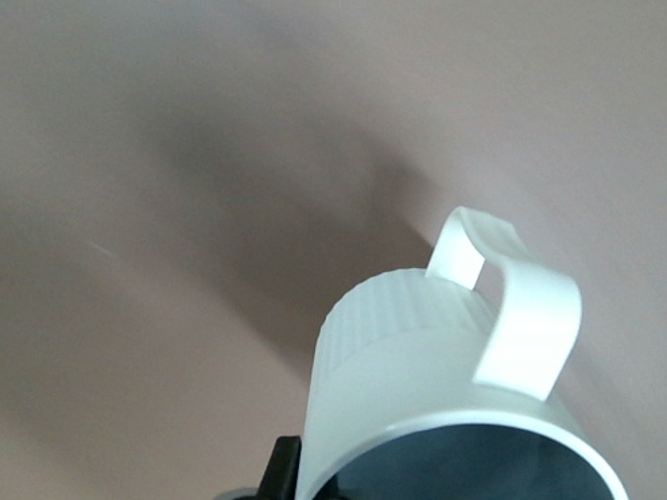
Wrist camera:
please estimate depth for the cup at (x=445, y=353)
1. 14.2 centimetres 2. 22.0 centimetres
1
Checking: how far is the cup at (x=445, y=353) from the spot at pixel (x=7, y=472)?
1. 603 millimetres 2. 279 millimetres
2
